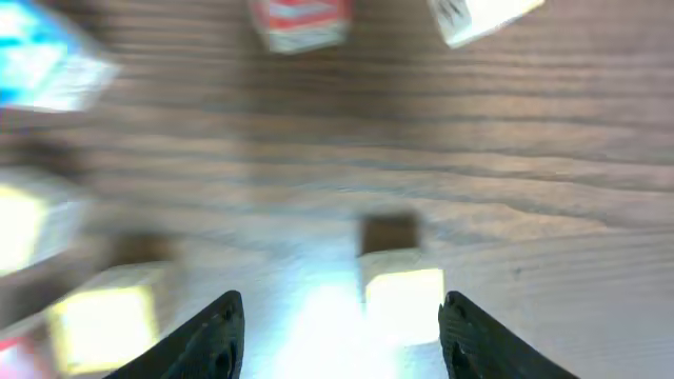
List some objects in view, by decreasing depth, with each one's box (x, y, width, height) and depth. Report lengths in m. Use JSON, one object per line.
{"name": "white box", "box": [359, 248, 86, 99], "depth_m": 0.143}
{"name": "white box", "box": [47, 262, 132, 115], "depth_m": 0.134}
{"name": "white box", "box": [0, 167, 88, 109], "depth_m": 0.129}
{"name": "blue and white box", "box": [0, 0, 118, 113], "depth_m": 0.120}

